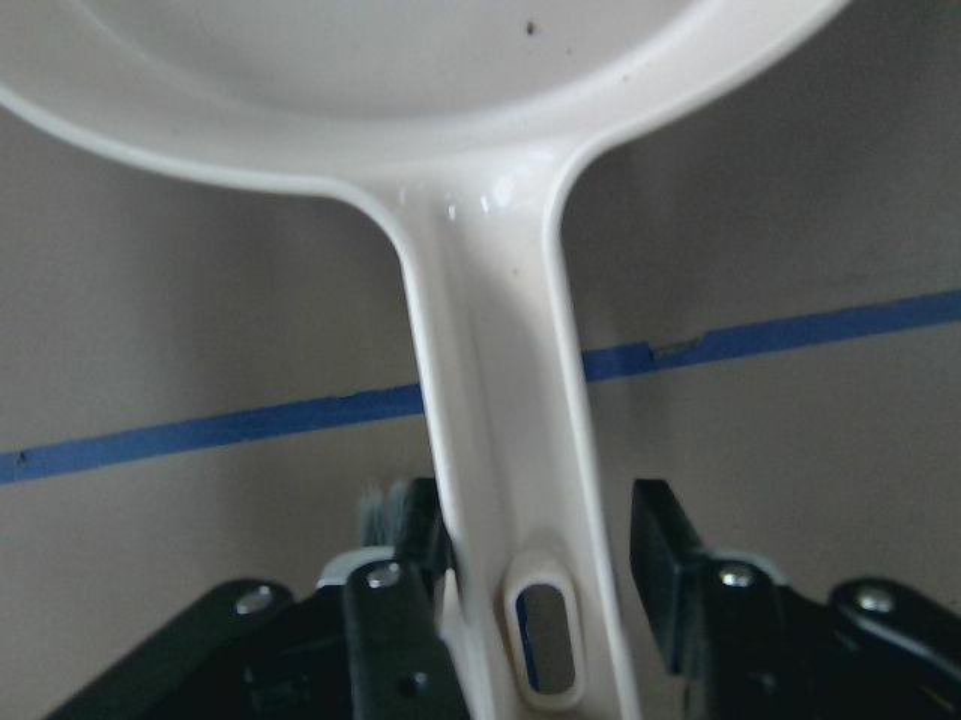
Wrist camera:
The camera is 19.8 cm above the work surface.
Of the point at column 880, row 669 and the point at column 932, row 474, the point at column 880, row 669 is higher.
